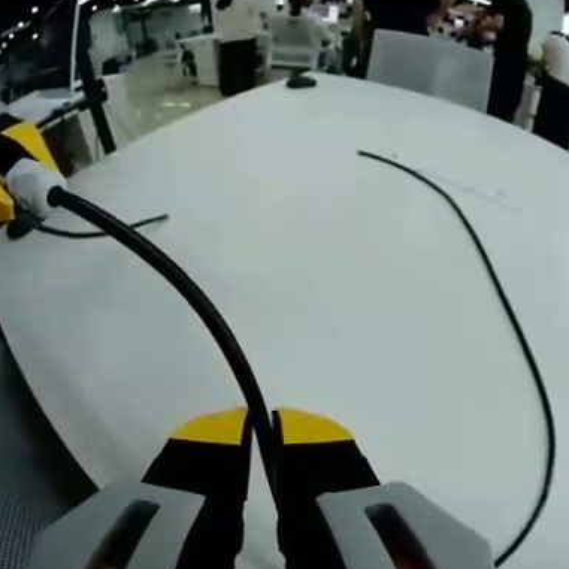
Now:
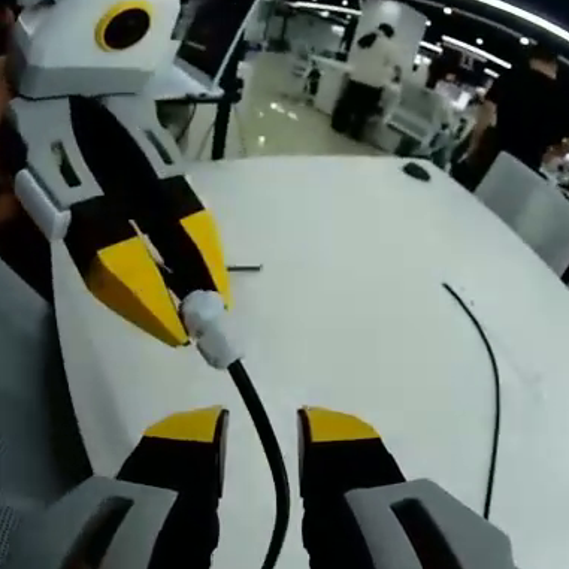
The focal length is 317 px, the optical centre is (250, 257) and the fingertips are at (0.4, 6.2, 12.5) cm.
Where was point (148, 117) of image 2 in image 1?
out of view
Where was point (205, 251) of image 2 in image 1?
[23, 141]
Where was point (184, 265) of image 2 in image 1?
[6, 155]
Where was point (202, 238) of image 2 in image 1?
[21, 135]
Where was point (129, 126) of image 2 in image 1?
out of view
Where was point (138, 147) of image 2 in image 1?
out of view
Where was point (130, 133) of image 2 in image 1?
out of view
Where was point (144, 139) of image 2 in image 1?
out of view
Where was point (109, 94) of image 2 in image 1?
out of view
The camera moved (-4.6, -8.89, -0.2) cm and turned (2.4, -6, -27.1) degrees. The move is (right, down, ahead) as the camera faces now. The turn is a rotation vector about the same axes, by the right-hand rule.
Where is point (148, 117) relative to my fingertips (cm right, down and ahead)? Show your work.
Match in image 1: out of view, so can't triangulate
Depth by eye ≈ 14.7 cm
Right of the camera ≈ -5.3 cm
Down from the camera ≈ -7.3 cm
From the fingertips = (right, down, depth) - fingertips = (-5.3, -7.3, 14.7) - (0.4, 6.2, 12.5) = (-5.7, -13.5, 2.2) cm
Between the fingers? no
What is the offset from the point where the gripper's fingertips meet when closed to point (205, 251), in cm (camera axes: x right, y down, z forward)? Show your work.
Match in image 1: (23, 141)
Lens distortion: too large to triangulate
Depth by eye ≈ 13.2 cm
Right of the camera = (x - centre x) * depth / focal length = (205 - 250) * 13.2 / 317 = -1.9 cm
Down from the camera = (y - centre y) * depth / focal length = (251 - 257) * 13.2 / 317 = -0.2 cm
From the fingertips = (right, down, depth) - fingertips = (-1.9, -0.2, 13.2) - (0.4, 6.2, 12.5) = (-2.3, -6.4, 0.7) cm
Between the fingers? no
